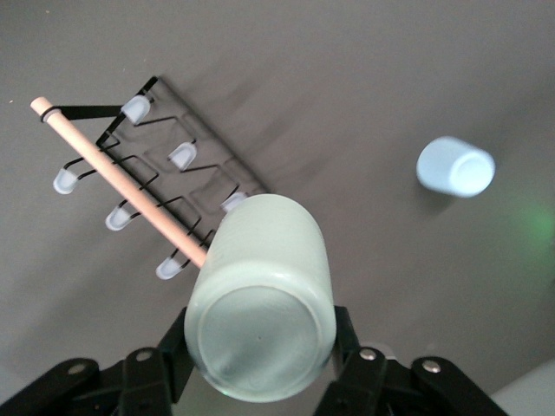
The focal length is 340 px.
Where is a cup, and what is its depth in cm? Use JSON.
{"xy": [259, 298], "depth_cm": 12.0}
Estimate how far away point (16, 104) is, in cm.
45.2
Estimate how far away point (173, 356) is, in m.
0.120
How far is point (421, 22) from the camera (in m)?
0.440
